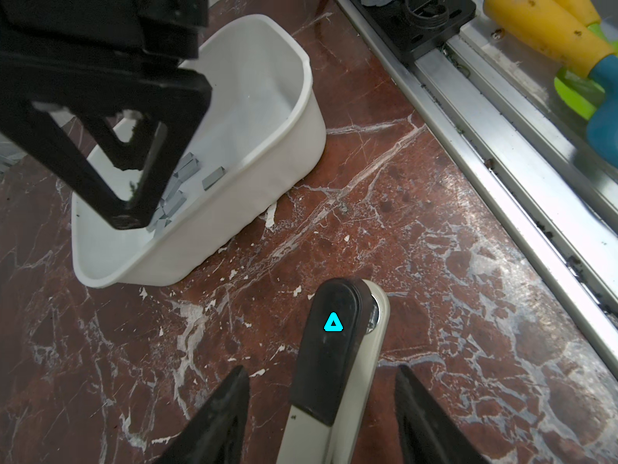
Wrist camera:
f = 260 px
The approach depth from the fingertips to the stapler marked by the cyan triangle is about 0.035m.
